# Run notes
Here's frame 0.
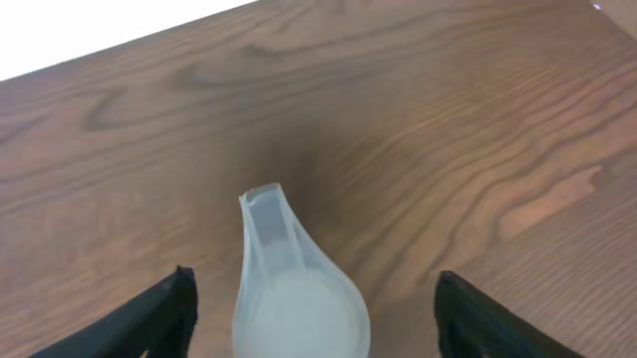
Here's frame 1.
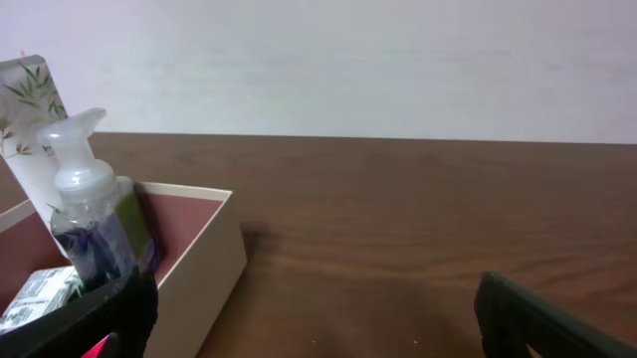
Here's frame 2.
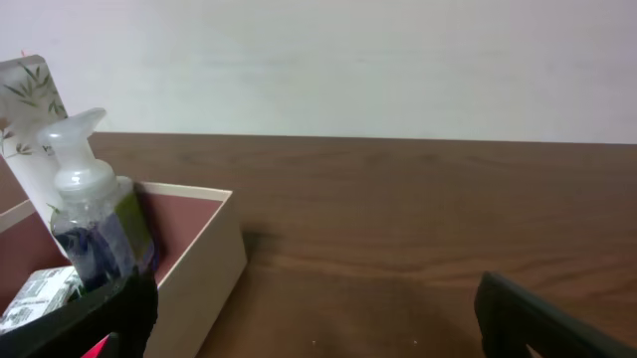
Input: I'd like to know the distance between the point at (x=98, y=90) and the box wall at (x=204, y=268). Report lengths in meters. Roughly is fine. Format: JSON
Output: {"estimate_m": 0.59}
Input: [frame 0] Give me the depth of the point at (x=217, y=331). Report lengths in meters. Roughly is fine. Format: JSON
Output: {"estimate_m": 0.23}
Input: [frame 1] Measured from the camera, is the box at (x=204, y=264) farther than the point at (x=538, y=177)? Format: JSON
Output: {"estimate": false}
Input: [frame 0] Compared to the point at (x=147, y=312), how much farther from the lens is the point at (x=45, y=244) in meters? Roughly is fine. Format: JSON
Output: {"estimate_m": 0.18}
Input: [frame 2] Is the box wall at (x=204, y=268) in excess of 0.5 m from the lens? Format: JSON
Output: {"estimate": false}
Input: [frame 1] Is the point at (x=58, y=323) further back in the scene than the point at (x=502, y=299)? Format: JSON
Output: {"estimate": false}
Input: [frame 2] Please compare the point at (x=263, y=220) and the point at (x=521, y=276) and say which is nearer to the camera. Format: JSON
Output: {"estimate": "point at (x=521, y=276)"}
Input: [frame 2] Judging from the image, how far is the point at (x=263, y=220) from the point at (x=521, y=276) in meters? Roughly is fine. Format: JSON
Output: {"estimate_m": 0.28}
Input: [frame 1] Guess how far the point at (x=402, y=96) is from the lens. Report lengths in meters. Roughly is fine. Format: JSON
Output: {"estimate_m": 0.56}
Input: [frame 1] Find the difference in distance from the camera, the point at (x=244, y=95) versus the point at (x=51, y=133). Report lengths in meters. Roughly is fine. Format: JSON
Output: {"estimate_m": 0.37}
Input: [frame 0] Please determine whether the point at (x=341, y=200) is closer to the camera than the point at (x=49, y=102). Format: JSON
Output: {"estimate": true}
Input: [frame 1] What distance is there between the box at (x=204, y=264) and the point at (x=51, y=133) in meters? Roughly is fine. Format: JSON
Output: {"estimate_m": 0.15}
